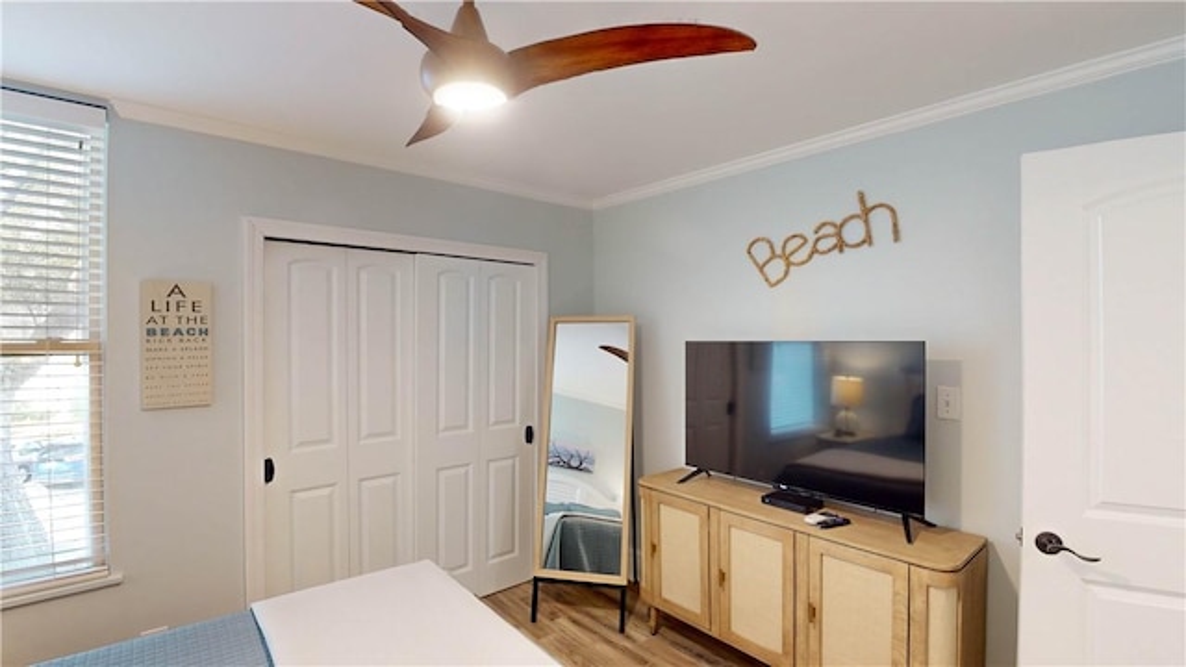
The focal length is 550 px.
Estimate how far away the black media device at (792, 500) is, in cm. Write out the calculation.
Opposite edges: (764, 494), (822, 508)
Actual span ~ 26.0 cm
Span in pixels = sqrt((822 - 764)**2 + (508 - 494)**2) = 60 px
Distance from the camera = focal length * actual span / span in pixels = 550 * 26.0 / 60 = 238.3 cm
